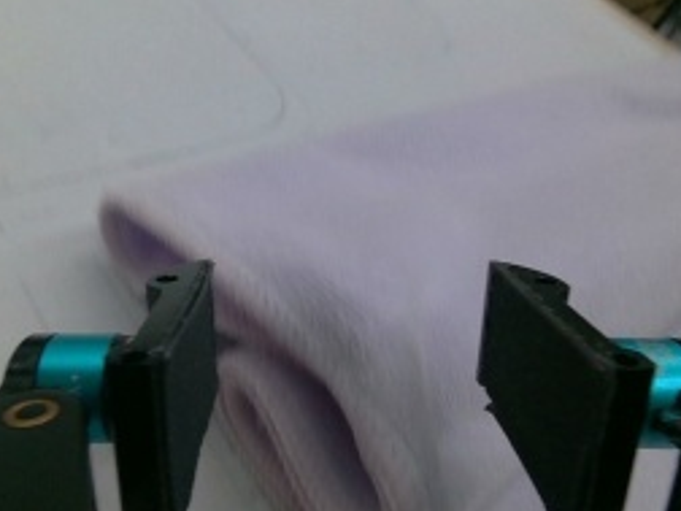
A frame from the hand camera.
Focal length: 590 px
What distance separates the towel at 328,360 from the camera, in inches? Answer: approx. 4.4 in
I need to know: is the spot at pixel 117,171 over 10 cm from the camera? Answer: yep
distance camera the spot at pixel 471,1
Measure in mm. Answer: approx. 374 mm
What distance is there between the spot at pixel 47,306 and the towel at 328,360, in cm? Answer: approx. 7.4 cm
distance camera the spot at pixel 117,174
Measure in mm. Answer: approx. 173 mm
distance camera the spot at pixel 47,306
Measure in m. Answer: approx. 0.137 m
